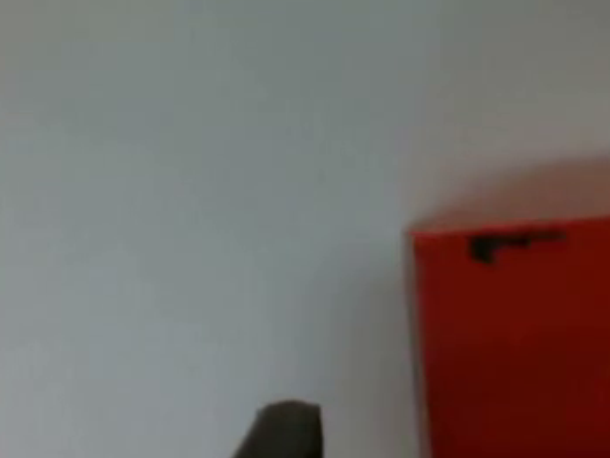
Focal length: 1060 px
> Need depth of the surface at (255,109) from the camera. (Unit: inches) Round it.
7 inches
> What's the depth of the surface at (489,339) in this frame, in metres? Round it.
0.12 metres
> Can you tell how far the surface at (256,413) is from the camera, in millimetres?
171 millimetres
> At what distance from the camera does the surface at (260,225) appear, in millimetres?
170 millimetres
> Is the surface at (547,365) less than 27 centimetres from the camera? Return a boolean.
True
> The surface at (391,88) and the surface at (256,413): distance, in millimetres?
56 millimetres
